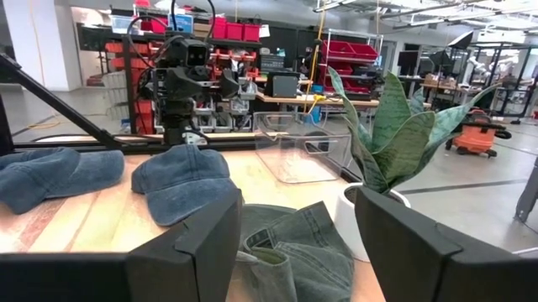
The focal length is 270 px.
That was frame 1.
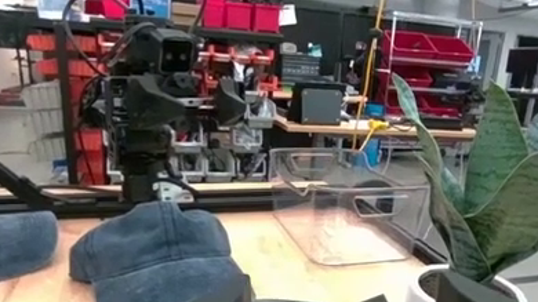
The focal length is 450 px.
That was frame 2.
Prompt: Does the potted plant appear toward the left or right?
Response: right

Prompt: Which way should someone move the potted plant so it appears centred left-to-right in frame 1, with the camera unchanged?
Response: left

